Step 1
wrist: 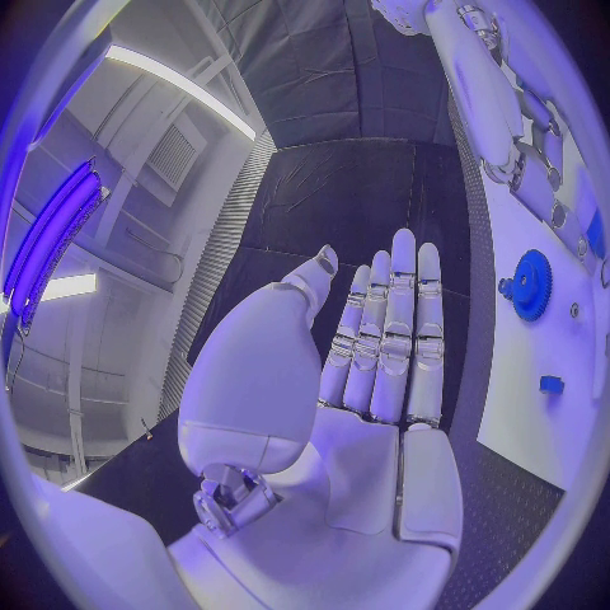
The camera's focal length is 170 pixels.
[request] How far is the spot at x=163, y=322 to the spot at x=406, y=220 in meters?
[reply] Around 1.97 m
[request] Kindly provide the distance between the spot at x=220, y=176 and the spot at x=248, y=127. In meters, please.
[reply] Around 0.49 m
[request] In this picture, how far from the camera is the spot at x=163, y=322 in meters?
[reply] Around 1.31 m
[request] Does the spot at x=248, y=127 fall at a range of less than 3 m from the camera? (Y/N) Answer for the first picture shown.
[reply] Y
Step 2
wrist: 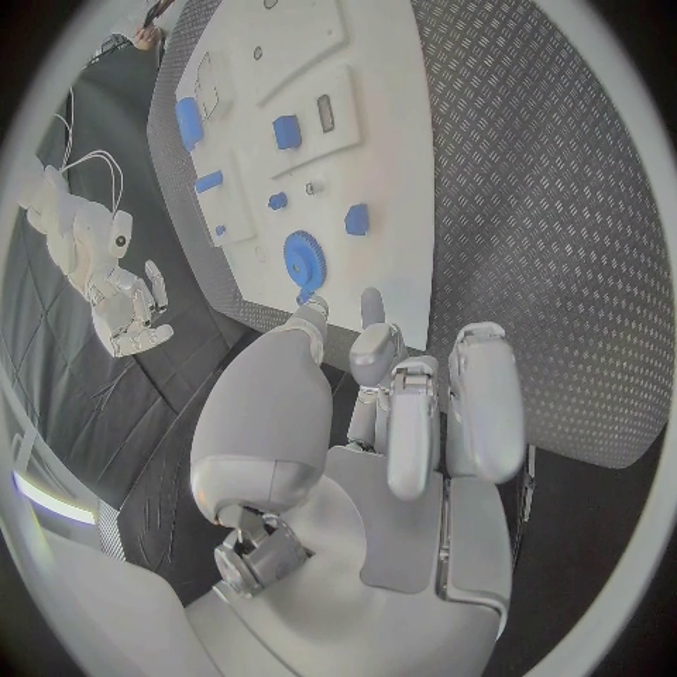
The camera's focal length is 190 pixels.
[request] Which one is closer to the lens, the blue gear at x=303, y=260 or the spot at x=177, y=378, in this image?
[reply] The blue gear at x=303, y=260
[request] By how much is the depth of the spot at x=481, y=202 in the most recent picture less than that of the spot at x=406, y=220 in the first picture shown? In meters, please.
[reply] 0.56 m
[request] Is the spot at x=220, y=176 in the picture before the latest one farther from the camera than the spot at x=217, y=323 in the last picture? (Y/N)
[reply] Y
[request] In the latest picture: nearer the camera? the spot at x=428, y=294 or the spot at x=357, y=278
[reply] The spot at x=428, y=294
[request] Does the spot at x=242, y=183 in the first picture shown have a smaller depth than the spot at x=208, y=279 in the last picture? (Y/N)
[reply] N
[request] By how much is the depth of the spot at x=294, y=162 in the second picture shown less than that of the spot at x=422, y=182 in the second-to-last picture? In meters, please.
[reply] 0.52 m
